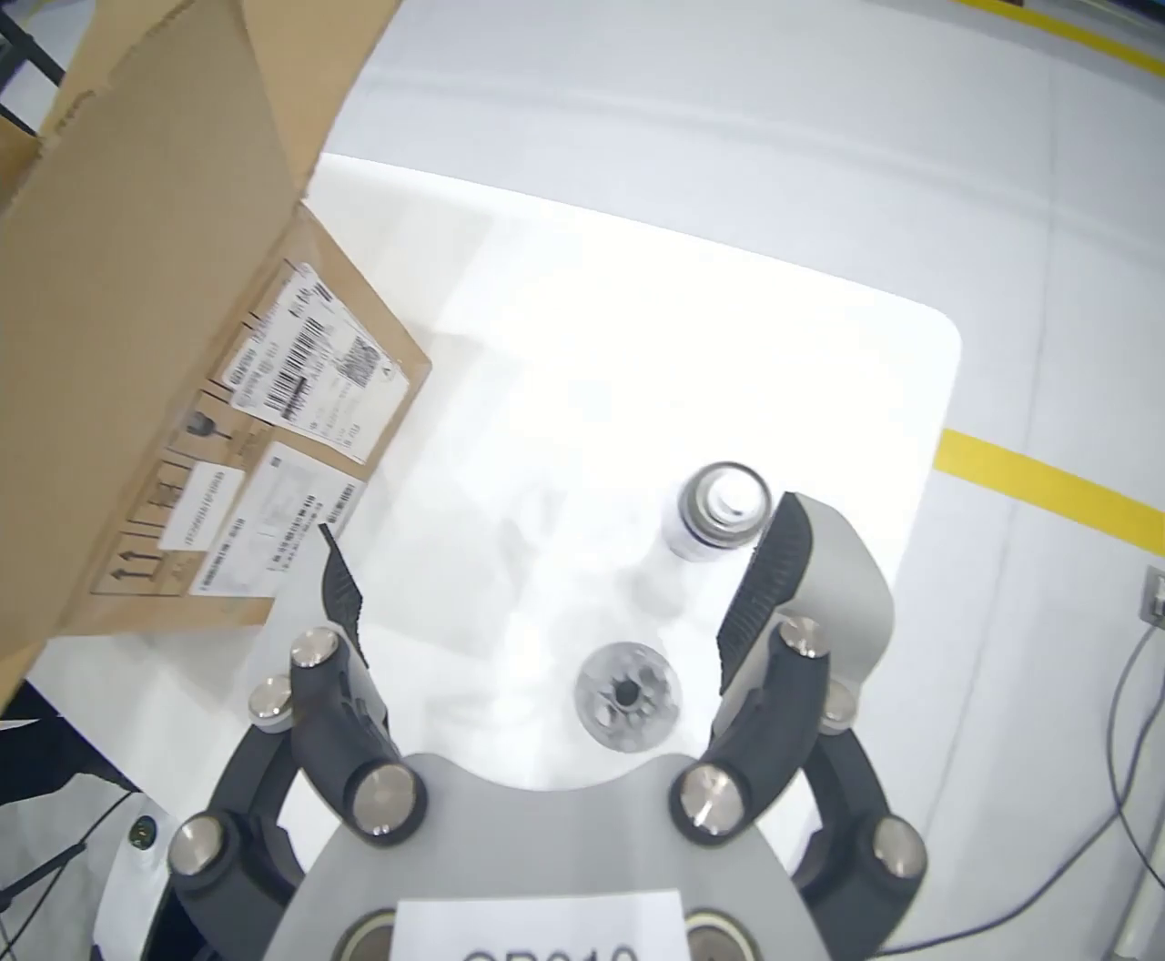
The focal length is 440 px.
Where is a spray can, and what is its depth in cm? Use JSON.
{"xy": [722, 509], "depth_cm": 19.9}
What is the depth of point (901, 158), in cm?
105.4
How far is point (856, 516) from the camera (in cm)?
29.2
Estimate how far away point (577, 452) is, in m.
0.327
